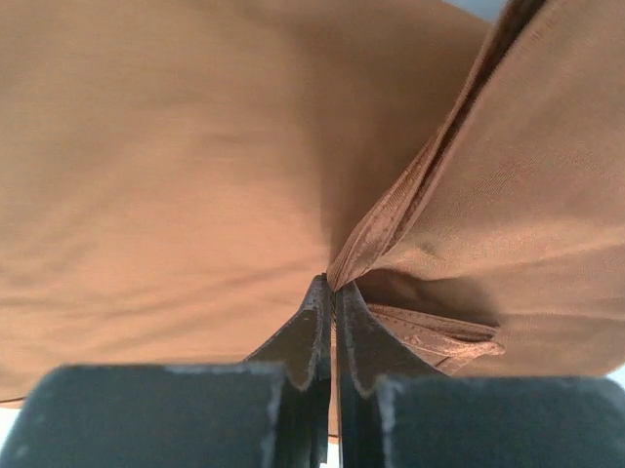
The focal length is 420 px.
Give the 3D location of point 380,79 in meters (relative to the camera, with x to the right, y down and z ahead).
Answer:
(0.021, -0.047, 0.126)

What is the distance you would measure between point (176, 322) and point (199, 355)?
0.025 meters

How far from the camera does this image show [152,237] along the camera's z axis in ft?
0.534

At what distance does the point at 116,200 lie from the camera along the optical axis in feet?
0.496

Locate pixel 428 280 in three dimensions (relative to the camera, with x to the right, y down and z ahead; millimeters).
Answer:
(48, 19, 172)

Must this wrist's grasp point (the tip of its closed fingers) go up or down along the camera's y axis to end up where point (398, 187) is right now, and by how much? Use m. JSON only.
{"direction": "up", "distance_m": 0.033}

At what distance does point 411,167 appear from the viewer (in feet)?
0.464

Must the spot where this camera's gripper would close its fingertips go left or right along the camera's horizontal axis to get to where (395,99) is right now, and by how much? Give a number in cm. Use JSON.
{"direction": "right", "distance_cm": 1.8}

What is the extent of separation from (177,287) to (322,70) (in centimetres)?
10.8

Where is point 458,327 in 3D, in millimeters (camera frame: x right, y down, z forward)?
(64, 41, 180)

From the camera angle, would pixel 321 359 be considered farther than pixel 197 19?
No

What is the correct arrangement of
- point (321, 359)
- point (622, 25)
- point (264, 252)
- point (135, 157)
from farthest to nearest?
point (264, 252)
point (135, 157)
point (622, 25)
point (321, 359)

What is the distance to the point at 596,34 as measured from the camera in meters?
0.111

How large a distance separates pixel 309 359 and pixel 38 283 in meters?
0.148

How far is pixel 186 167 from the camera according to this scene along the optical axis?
0.143 metres

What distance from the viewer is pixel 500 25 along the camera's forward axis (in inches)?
4.22

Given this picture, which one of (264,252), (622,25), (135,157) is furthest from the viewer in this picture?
(264,252)

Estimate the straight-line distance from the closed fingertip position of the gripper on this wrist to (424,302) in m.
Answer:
0.053

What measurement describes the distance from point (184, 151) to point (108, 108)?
24 mm

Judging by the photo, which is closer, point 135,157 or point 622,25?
point 622,25

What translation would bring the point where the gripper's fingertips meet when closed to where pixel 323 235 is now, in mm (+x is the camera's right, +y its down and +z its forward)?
(-3, -16, 14)

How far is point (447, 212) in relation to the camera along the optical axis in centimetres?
14.7

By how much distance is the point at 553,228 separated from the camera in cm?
14.5

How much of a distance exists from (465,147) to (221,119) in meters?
0.079

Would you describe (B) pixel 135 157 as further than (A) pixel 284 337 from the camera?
Yes

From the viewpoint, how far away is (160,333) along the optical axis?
200 millimetres

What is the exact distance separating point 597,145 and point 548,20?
1.88 inches
